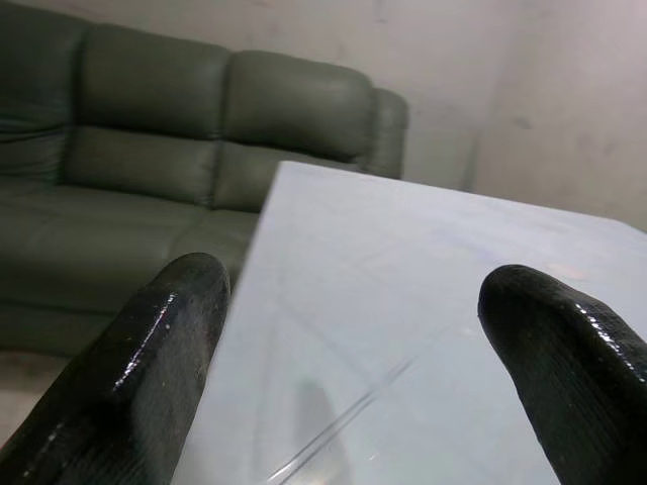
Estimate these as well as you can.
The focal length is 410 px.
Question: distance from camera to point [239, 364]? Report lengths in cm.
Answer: 25 cm

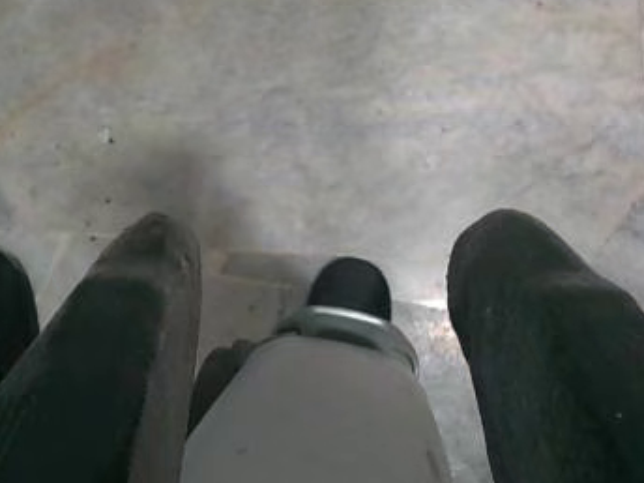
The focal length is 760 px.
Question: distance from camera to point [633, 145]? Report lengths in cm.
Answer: 64 cm

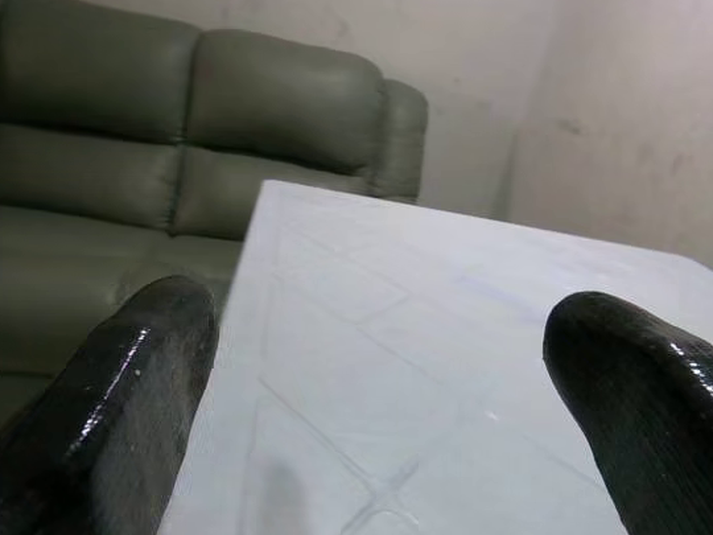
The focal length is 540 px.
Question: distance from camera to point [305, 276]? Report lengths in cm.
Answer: 52 cm

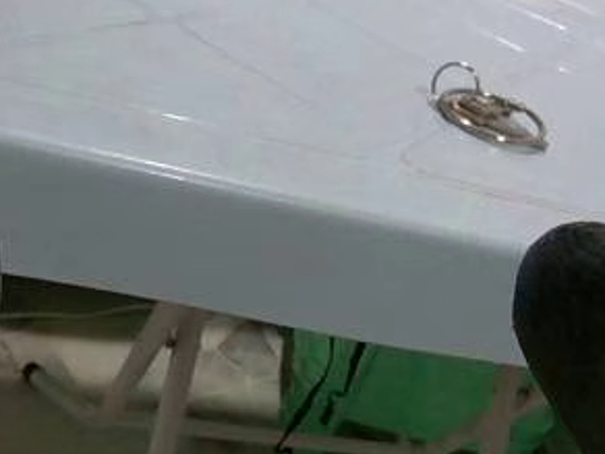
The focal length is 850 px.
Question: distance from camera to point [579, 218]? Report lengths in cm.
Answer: 30 cm

